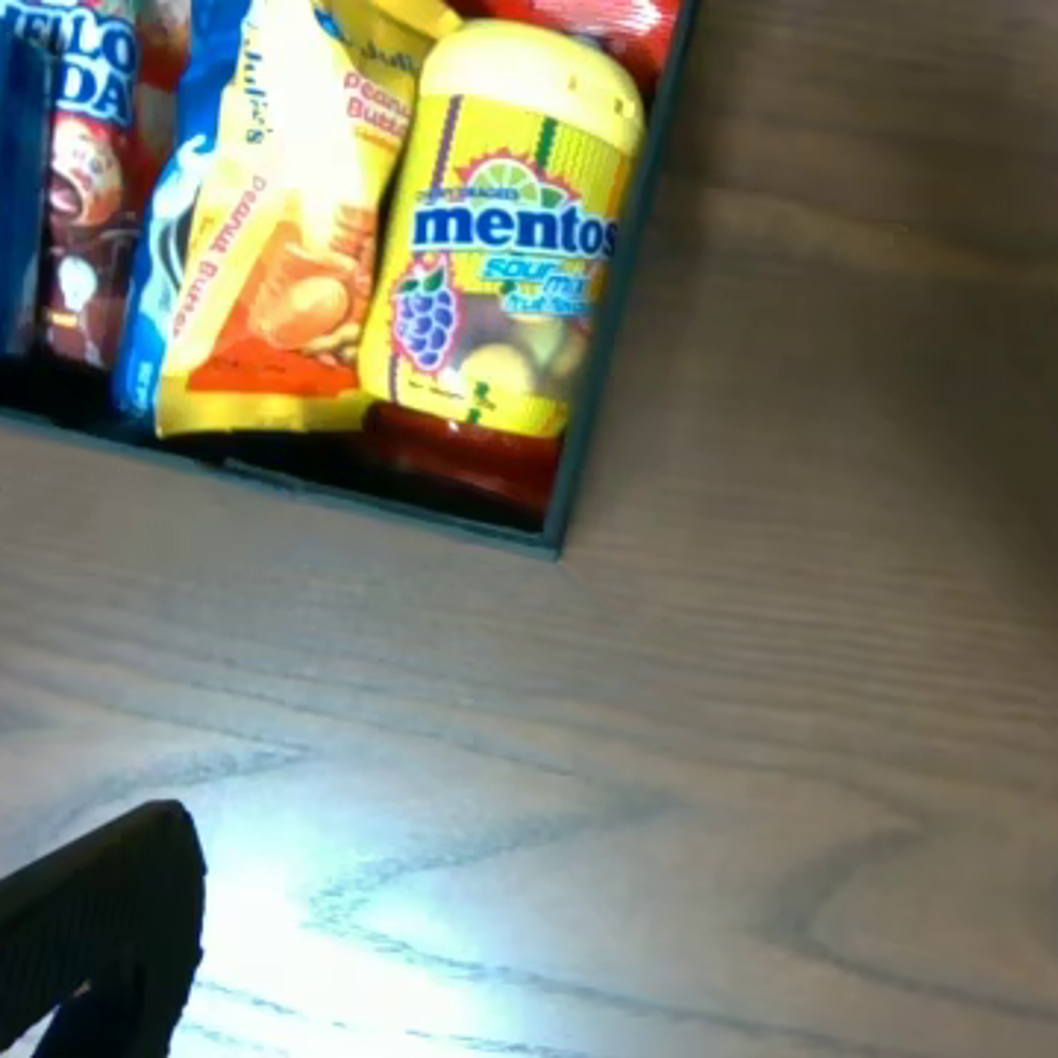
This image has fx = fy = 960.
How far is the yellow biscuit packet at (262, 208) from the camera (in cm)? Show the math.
Real size ≈ 3.9 cm
Endpoints: (201, 194), (373, 234)
Size in pixels = √((373 − 201)² + (234 − 194)²) = 177 px
Distance = focal length × real size / size in pixels = 960 × 3.9 / 177 = 21.2 cm
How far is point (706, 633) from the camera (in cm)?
30.6
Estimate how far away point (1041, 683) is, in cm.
31.5
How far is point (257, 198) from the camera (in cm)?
21.9
